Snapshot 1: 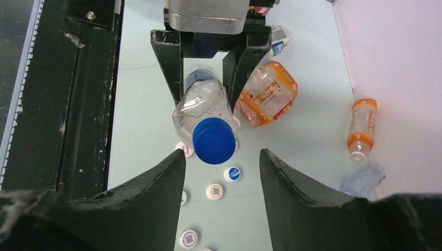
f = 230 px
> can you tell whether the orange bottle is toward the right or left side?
right
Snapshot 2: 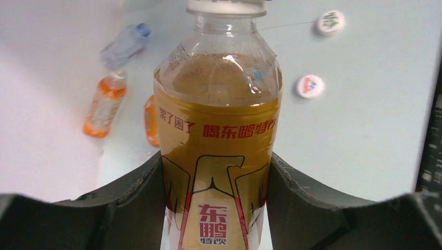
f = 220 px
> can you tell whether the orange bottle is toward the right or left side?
left
